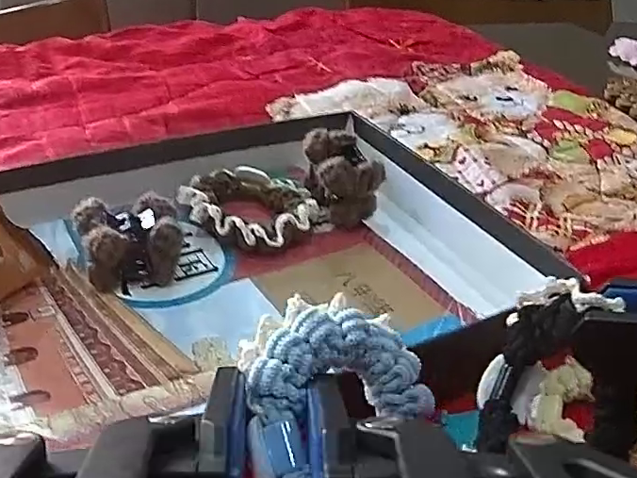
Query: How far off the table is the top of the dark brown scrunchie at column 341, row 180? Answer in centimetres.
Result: 4.6 cm
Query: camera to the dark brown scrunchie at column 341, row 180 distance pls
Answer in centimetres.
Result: 38.3 cm
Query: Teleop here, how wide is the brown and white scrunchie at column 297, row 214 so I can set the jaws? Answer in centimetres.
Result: 7.5 cm
